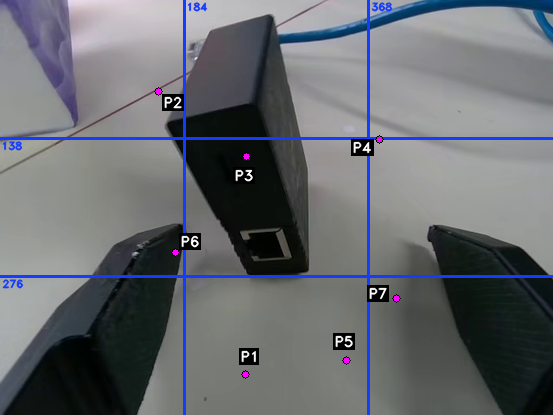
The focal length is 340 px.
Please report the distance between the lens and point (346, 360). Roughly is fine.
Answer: 85 millimeters
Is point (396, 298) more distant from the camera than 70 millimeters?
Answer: yes
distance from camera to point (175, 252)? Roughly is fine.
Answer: 94 millimeters
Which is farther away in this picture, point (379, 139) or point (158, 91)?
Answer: point (158, 91)
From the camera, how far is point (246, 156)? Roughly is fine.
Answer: 70 millimeters
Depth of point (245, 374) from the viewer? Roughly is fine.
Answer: 84 millimeters
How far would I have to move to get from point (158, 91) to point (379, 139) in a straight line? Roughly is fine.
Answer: 119 millimeters
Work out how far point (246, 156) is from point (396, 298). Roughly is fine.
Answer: 59 millimeters
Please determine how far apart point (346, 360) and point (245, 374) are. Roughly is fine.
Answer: 25 millimeters
